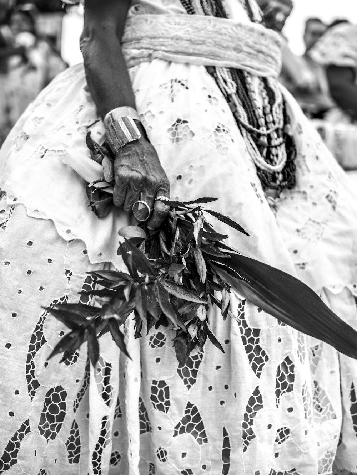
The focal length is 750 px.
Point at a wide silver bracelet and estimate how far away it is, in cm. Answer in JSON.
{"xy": [121, 127], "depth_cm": 115.8}
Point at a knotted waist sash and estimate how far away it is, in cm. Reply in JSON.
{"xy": [202, 41], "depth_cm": 126.7}
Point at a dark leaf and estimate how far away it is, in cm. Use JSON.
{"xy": [79, 309], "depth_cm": 93.9}
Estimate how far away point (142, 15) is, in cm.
128.9
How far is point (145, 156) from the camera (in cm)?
114.2
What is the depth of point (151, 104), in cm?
123.1
